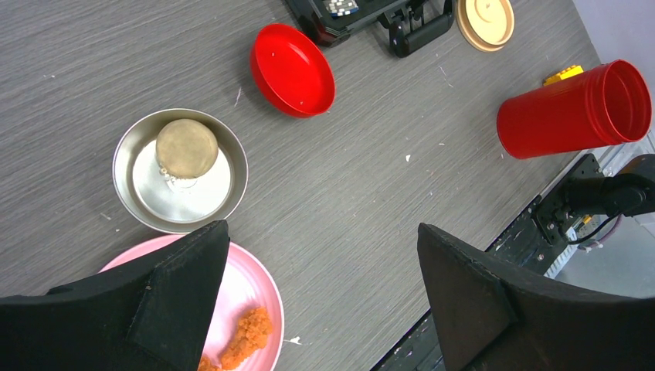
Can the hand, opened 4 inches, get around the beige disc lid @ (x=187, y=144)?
yep
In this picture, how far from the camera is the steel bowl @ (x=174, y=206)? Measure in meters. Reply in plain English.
The estimated depth of the steel bowl @ (x=174, y=206) from the camera is 0.347 meters.
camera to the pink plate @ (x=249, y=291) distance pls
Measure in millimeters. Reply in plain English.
The distance between the lens and the pink plate @ (x=249, y=291) is 368 millimeters.
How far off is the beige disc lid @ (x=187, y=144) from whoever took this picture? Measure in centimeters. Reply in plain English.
The estimated depth of the beige disc lid @ (x=187, y=144) from the camera is 32.2 centimeters.
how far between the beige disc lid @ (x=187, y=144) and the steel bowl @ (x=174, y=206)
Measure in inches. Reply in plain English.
The real-world distance between the beige disc lid @ (x=187, y=144) and the steel bowl @ (x=174, y=206) is approximately 2.8 inches.
